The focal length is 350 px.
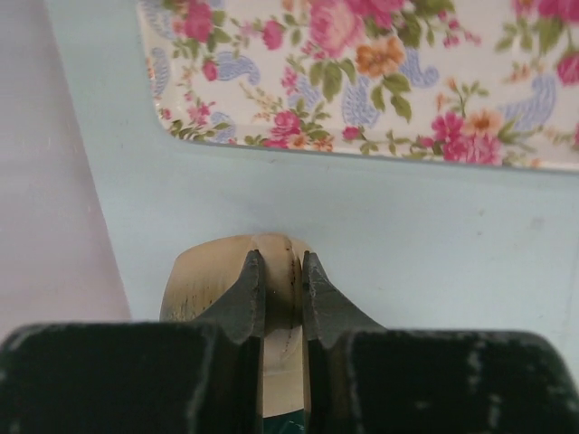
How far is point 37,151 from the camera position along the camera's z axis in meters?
0.307

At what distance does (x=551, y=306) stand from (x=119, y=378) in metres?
0.240

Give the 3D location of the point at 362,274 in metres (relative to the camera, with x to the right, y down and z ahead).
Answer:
(0.049, 0.039, 0.250)

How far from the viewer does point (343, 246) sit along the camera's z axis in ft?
0.816

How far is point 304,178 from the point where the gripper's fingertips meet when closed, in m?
0.104

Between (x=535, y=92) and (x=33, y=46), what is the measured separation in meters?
0.366

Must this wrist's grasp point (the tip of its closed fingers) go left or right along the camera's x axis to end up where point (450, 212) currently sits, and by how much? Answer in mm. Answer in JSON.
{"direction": "right", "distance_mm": 95}

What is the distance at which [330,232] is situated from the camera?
0.817 feet

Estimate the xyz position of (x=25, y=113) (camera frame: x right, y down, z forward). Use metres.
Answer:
(-0.225, -0.090, 0.295)

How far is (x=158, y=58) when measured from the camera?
253 millimetres

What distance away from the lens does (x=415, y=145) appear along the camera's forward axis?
0.192 m

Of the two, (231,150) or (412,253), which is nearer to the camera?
(412,253)

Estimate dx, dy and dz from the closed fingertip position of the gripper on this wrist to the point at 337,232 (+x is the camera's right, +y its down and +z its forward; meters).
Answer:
(0.033, -0.009, 0.097)

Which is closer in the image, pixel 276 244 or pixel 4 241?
pixel 276 244

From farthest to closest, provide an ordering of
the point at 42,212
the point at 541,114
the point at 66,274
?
the point at 66,274, the point at 42,212, the point at 541,114

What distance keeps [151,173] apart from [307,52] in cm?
17.4

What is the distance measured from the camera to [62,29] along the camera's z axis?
28.9cm

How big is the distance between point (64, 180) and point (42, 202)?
0.028 m

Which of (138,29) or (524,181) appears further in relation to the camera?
(138,29)

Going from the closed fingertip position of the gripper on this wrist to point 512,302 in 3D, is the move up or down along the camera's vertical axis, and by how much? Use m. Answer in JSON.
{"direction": "down", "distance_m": 0.032}

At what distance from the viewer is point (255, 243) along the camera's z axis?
0.473 feet

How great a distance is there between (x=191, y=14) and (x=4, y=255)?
9.87 inches

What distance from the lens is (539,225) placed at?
0.189 metres

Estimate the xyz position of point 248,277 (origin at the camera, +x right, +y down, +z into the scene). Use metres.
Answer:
(-0.014, 0.018, 0.114)

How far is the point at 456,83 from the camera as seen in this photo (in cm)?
18.0

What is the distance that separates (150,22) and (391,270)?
0.790 ft

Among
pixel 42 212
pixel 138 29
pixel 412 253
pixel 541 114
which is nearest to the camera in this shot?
pixel 541 114
